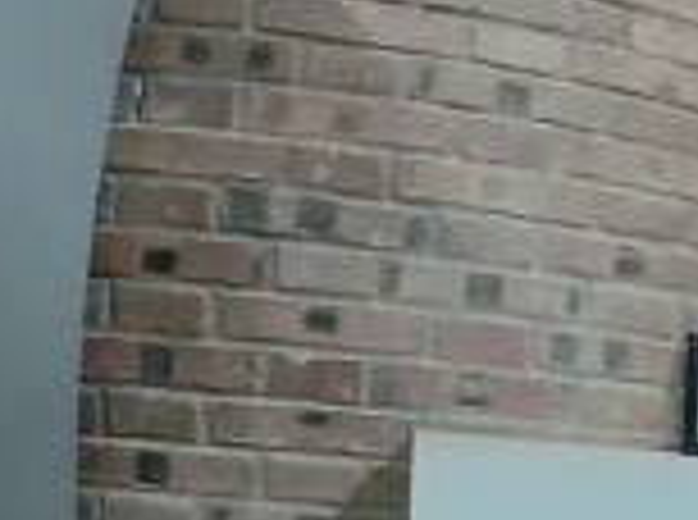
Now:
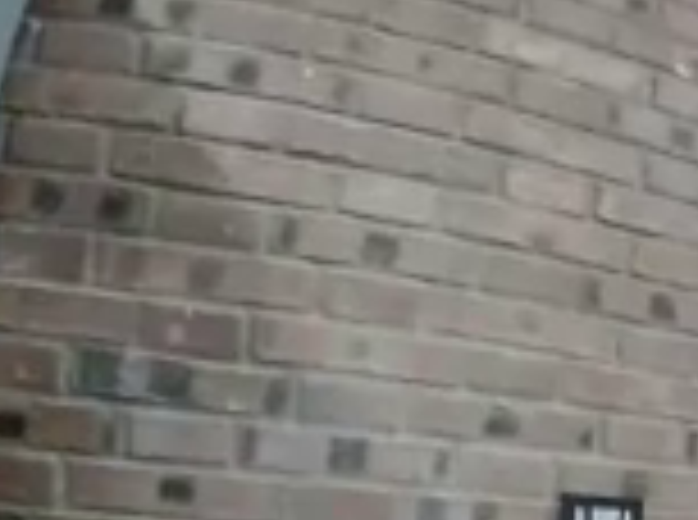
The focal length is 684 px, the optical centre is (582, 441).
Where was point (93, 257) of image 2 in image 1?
[240, 104]
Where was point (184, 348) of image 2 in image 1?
[329, 187]
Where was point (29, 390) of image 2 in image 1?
[180, 227]
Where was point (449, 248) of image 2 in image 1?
[577, 95]
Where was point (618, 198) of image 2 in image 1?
out of view
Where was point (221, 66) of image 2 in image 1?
out of view
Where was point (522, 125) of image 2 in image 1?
out of view
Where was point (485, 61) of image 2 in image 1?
out of view
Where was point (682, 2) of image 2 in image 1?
out of view
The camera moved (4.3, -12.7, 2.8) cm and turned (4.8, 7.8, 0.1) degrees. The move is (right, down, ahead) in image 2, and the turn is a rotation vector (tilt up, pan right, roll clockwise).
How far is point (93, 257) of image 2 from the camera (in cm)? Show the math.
Match in image 1: (240, 104)
Lens distortion: too large to triangulate
Estimated depth ~ 62.3 cm
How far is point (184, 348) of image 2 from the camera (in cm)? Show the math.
Match in image 1: (329, 187)
Lens distortion: too large to triangulate
Estimated depth ~ 66.9 cm
